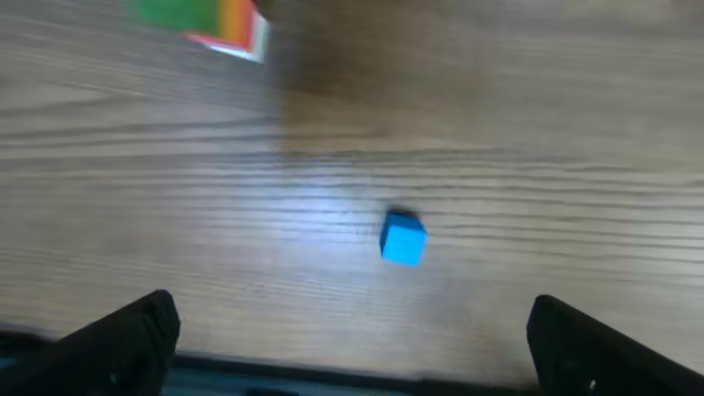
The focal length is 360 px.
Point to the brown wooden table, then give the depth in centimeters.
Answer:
(551,131), 24.6 centimeters

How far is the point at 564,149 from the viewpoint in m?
0.250

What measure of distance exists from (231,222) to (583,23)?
0.272 meters

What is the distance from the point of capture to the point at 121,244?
0.271 metres

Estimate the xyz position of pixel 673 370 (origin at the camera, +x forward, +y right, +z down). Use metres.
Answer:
(0.062, 0.056, 0.029)

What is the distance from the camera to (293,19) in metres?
0.226

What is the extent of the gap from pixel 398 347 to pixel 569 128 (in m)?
0.209

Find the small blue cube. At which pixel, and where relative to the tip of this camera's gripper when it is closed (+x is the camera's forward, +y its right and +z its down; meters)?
[402,239], offset (0.142, 0.034, -0.006)

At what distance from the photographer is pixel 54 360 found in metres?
0.065

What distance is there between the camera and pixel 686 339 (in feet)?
0.964

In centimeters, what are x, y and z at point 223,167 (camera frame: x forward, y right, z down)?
(25.4, -8.9, -2.4)

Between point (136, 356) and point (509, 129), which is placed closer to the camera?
point (136, 356)

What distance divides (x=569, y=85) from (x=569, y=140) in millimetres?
37

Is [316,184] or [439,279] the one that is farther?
[439,279]

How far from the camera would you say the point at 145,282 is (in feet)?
0.919

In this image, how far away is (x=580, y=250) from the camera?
0.272m

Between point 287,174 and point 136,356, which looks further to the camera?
point 287,174

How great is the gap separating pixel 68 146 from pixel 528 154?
32.1 cm

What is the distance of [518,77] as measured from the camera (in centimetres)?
23.6
